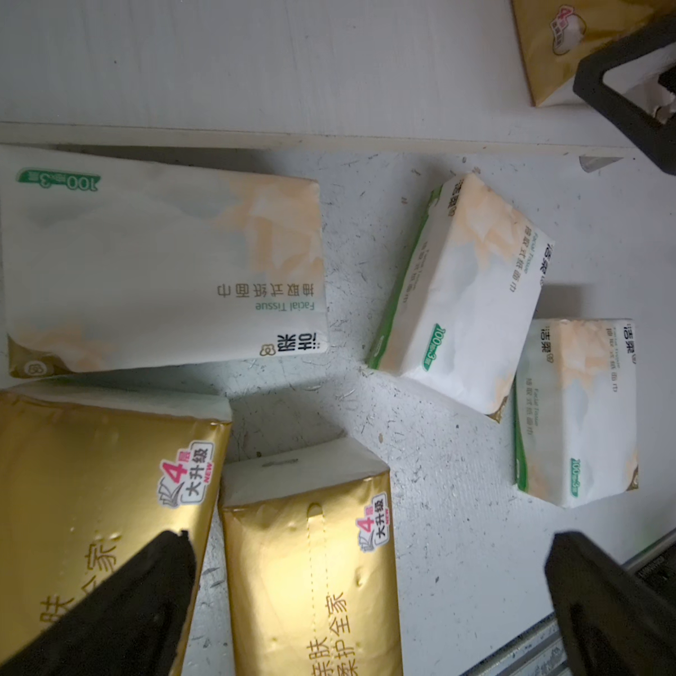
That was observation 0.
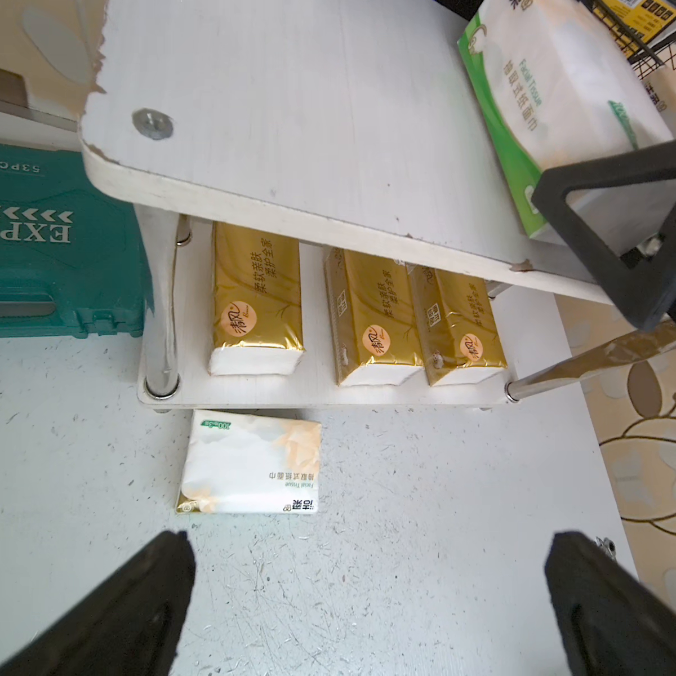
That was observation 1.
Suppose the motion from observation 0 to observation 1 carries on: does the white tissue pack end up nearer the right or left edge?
Left.
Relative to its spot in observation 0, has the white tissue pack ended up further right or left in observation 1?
Left.
